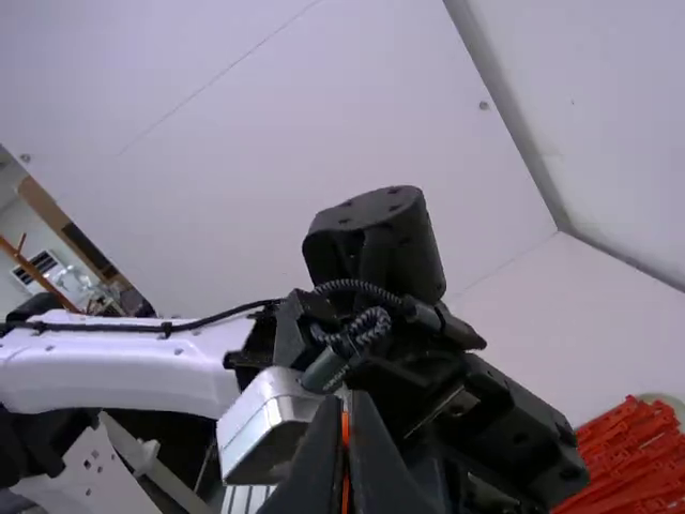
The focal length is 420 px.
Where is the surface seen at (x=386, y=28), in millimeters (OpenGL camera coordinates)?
(73, 395, -705)

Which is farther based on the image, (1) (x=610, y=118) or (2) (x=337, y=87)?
(2) (x=337, y=87)

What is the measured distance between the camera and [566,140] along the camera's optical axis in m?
0.672

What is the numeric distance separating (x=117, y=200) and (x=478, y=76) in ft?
2.281

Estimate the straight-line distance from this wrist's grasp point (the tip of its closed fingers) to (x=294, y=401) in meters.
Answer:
0.049

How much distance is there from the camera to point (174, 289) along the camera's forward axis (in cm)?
84.0

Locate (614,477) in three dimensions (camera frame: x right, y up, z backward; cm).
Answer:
(28.0, -22.2, -42.9)

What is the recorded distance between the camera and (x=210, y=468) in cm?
219.4

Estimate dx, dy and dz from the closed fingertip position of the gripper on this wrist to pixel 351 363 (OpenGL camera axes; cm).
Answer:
(0.2, 0.0, -5.1)

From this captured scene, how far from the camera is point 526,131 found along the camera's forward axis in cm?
78.6

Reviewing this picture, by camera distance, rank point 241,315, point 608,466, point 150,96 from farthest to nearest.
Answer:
1. point 150,96
2. point 608,466
3. point 241,315

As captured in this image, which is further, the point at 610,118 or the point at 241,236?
the point at 241,236

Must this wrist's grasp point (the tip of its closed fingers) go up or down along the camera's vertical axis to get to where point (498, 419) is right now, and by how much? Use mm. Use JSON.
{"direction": "down", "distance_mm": 26}

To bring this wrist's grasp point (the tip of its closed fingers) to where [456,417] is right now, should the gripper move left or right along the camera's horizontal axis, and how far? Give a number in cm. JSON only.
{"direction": "right", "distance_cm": 4.5}

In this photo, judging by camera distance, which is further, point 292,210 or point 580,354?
point 292,210

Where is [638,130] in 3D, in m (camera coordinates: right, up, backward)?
(0.360, 0.161, -0.507)

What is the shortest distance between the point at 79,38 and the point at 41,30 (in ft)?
0.190

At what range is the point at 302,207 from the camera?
799 millimetres

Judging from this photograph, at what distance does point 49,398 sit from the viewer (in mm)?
285

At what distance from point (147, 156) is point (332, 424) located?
788mm

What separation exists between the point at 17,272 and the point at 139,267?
386.5 centimetres

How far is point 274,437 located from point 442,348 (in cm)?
10.8

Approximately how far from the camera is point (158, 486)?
44.07 inches

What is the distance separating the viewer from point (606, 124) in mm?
559

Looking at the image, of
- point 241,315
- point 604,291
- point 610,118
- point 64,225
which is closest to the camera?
point 241,315

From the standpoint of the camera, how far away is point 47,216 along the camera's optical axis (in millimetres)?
2622

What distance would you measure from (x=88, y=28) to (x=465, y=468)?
32.59 inches
